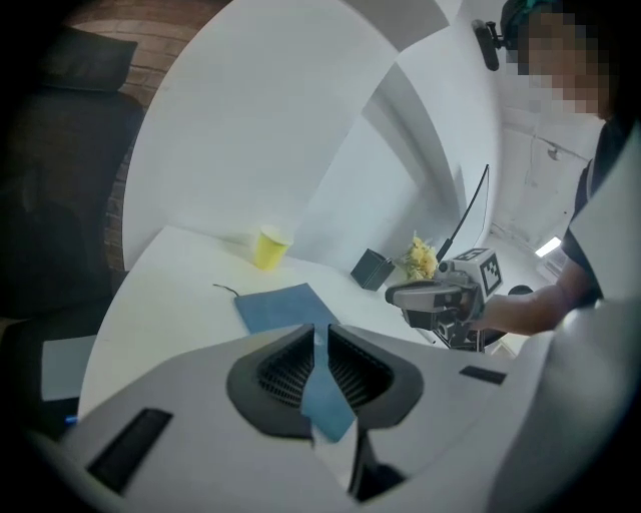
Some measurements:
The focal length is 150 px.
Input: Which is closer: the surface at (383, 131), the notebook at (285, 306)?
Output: The notebook at (285, 306)
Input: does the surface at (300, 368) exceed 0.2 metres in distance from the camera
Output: No
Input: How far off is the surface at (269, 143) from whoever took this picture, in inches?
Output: 10.1 inches
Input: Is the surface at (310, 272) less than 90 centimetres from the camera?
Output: Yes
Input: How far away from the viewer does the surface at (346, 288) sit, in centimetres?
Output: 43.7 centimetres
